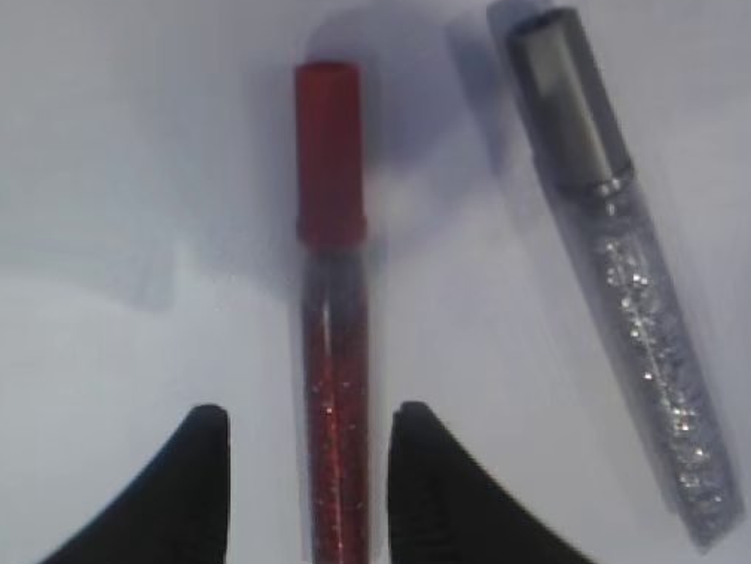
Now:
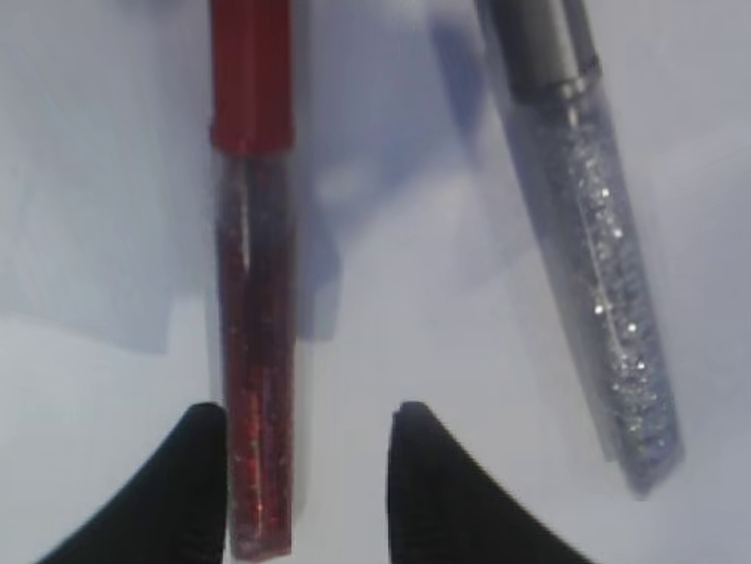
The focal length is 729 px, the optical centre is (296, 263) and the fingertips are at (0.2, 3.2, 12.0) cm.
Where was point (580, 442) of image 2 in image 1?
[643, 496]
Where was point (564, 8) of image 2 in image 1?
[595, 123]
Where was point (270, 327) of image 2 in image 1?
[347, 390]
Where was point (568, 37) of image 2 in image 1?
[601, 146]
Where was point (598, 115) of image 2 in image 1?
[633, 209]
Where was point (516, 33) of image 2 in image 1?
[557, 144]
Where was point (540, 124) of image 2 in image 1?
[582, 216]
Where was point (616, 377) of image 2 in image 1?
[669, 437]
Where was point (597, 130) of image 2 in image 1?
[633, 221]
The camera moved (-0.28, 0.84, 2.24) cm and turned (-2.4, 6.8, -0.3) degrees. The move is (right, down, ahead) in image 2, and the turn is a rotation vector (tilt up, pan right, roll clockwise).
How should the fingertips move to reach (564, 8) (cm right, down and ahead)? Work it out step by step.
Same point in image 1: (595, 123)
Lens distortion: small
Corrected for the turn = (595, 123) rotated by (2.4, -6.8, 0.3) degrees = (501, 99)
Shift in y = 99 - 8 = 91 px
Pixels from centre = 99 - 263 = -164 px
Depth = (focal length × move down - pixels from centre × move ahead) / shift = (729 × 0.84 - (-164) × 2.24) / 91 = (612.36 - (-367.36)) / 91 = 979.72 / 91 = 10.8 cm
Right of the camera = (x - centre x) × depth / focal length = (564 - 296) × 10.8 / 729 = 4.0 cm
Down from the camera = (y - centre y) × depth / focal length = (8 - 263) × 10.8 / 729 = -3.8 cm
Offset = (right, down, depth) - fingertips = (4.0, -3.8, 10.8) - (0.2, 3.2, 12.0) = (3.8, -7.0, -1.2) cm
If I closed now, would that point be between the fingertips? no
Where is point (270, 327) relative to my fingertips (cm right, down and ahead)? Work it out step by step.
Same point in image 1: (347, 390)
Lens distortion: small
Corrected for the turn = (347, 390) rotated by (2.4, -6.8, 0.3) degrees = (260, 359)
Shift in y = 359 - 327 = 32 px
Pixels from centre = 359 - 263 = 96 px
Depth = (focal length × move down - pixels from centre × move ahead) / shift = (729 × 0.84 - 96 × 2.24) / 32 = (612.36 - 215.04) / 32 = 397.32 / 32 = 12.4 cm
Right of the camera = (x - centre x) × depth / focal length = (270 - 296) × 12.4 / 729 = -0.4 cm
Down from the camera = (y - centre y) × depth / focal length = (327 - 263) × 12.4 / 729 = 1.1 cm
Offset = (right, down, depth) - fingertips = (-0.4, 1.1, 12.4) - (0.2, 3.2, 12.0) = (-0.6, -2.1, 0.4) cm
If I closed now, would that point be between the fingertips? no
